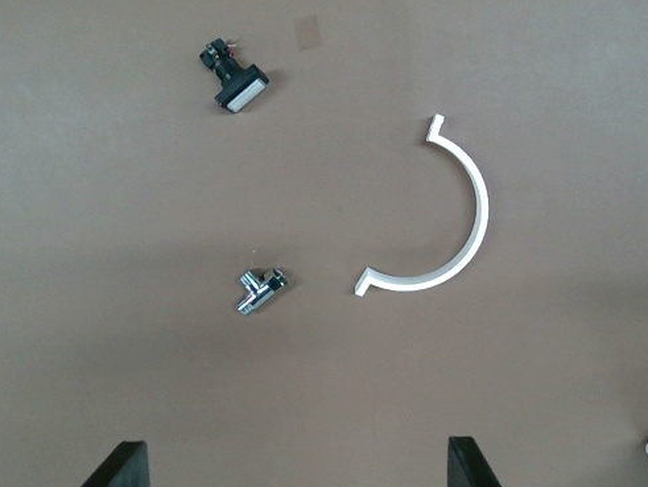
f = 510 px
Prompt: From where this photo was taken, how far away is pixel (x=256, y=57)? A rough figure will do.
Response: approximately 51cm

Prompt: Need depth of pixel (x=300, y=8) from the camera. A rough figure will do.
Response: approximately 50cm

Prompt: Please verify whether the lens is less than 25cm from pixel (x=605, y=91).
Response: nope

